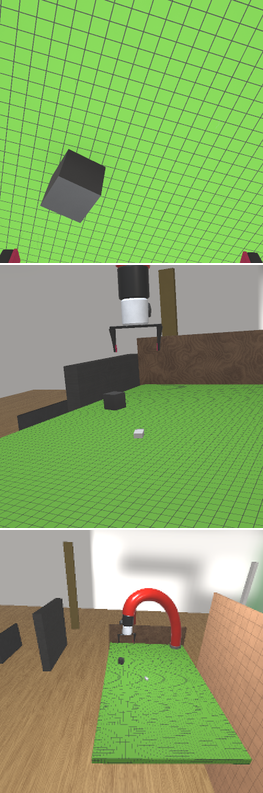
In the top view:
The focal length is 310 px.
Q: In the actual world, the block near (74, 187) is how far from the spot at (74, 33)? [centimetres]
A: Roughly 10.9 centimeters.
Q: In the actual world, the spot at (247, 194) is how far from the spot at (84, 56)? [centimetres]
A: Roughly 18.4 centimeters.
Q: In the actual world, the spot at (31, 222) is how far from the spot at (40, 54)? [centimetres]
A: Roughly 17.0 centimeters.
